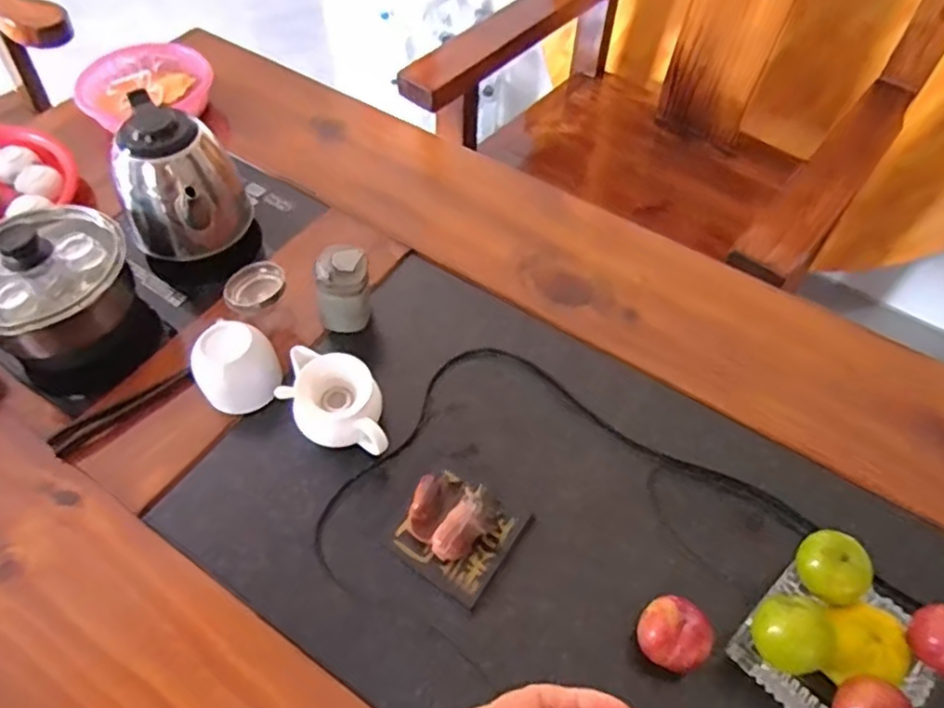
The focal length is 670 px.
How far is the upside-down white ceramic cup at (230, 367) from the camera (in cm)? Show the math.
Edges: (235, 320), (235, 415)
Real span ≈ 9.1 cm
Span in pixels = 415 − 320 = 95 px
Distance = focal length × real span ÷ span in pixels = 670 × 9.1 ÷ 95 = 64.2 cm
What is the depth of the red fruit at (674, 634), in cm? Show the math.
Edges: (674, 595), (674, 673)
Real span ≈ 6.2 cm
Span in pixels = 673 − 595 = 78 px
Distance = focal length × real span ÷ span in pixels = 670 × 6.2 ÷ 78 = 53.3 cm
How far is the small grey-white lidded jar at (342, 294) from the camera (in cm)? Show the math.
Edges: (338, 244), (348, 333)
Real span ≈ 9.2 cm
Span in pixels = √((348 − 338)² + (333 − 244)²) = 90 px
Distance = focal length × real span ÷ span in pixels = 670 × 9.2 ÷ 90 = 68.5 cm
